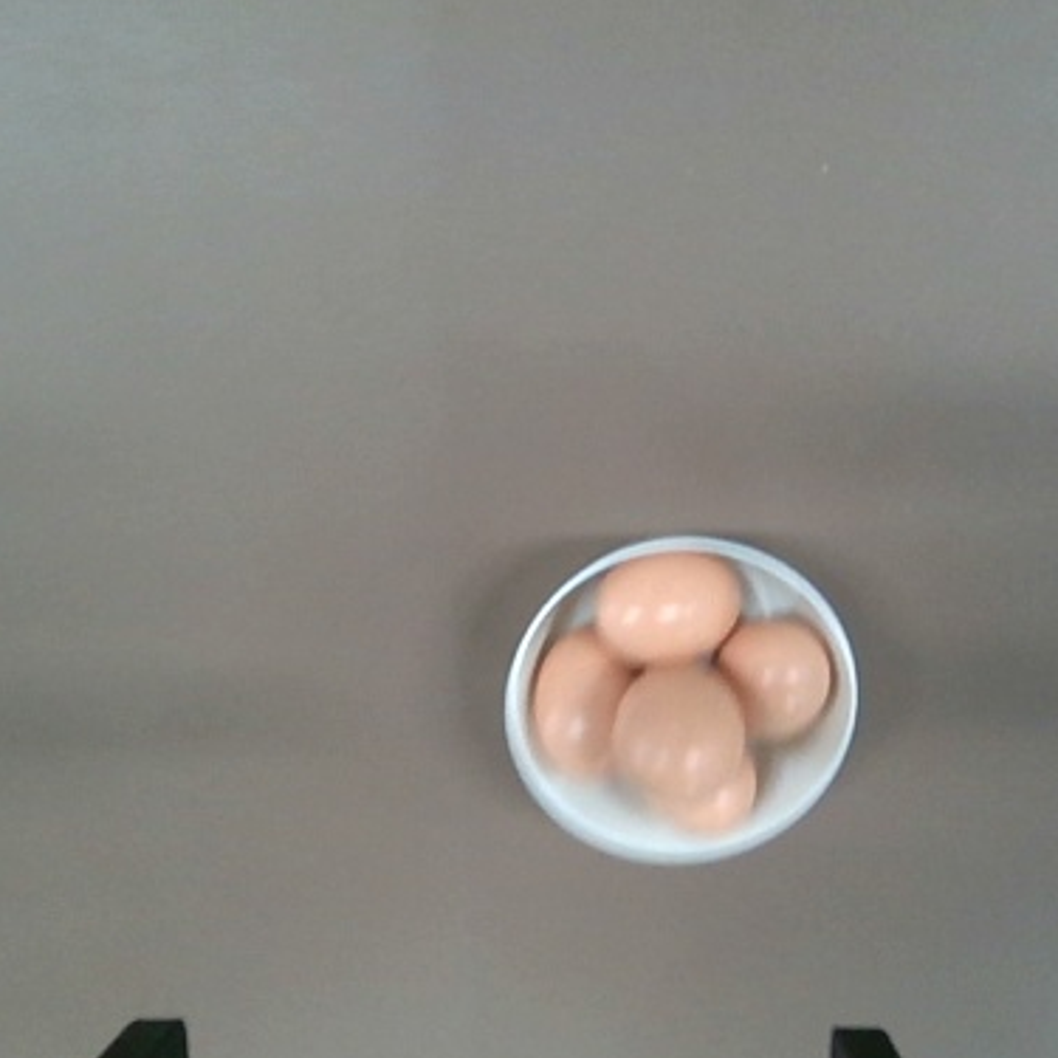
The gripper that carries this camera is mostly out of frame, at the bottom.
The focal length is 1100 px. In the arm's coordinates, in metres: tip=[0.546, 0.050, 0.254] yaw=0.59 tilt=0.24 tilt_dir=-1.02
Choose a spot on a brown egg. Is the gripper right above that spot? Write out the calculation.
Brown egg: at (670, 607)
Where the gripper would land: (556, 600)
Error right in the image ~ 0.037 m
Error up in the image ~ 0.002 m
Image right, in the arm's axes = (cos(yaw), sin(yaw)) = (cos(0.59), sin(0.59)) = (0.831, 0.556)
Image up, in the arm's axes = (-sin(yaw), cos(yaw)) = (-0.556, 0.831)
Move = error right * image right + error up * image up = 0.037 * (0.831, 0.556) + 0.002 * (-0.556, 0.831) = (0.030, 0.022) m
Target = tip + move = (0.546, 0.050) + (0.030, 0.022) = (0.576, 0.072) m
Distance to move = sqrt(0.030**2 + 0.022**2) = 0.037 m
Lined up (within 0.02 m)? 0.037 >= 0.02, so no
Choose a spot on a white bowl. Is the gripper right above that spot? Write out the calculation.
White bowl: at (605, 816)
Where the gripper would land: (556, 600)
Error right in the image ~ 0.016 m
Error up in the image ~ -0.079 m
Image right, in the arm's axes = (cos(yaw), sin(yaw)) = (cos(0.59), sin(0.59)) = (0.831, 0.556)
Image up, in the arm's axes = (-sin(yaw), cos(yaw)) = (-0.556, 0.831)
Move = error right * image right + error up * image up = 0.016 * (0.831, 0.556) + (-0.079) * (-0.556, 0.831) = (0.057, -0.057) m
Target = tip + move = (0.546, 0.050) + (0.057, -0.057) = (0.603, -0.007) m
Distance to move = sqrt(0.057**2 + (-0.057)**2) = 0.081 m
Lined up (within 0.02 m)? 0.081 >= 0.02, so no
